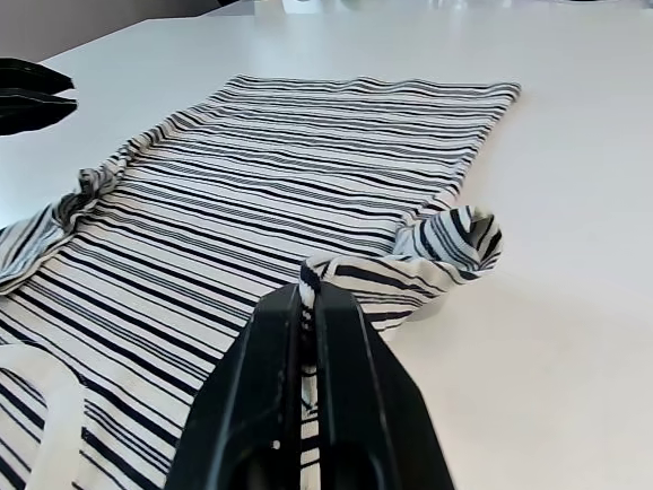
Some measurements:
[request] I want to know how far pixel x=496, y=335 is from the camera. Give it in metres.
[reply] approx. 0.150 m
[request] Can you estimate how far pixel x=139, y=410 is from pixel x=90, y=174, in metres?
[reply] approx. 0.220 m
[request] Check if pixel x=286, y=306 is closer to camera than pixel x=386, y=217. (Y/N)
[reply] Y
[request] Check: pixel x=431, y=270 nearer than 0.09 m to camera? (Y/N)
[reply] N
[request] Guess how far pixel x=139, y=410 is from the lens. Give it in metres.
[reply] approx. 0.145 m
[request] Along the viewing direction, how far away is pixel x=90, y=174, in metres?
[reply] approx. 0.281 m
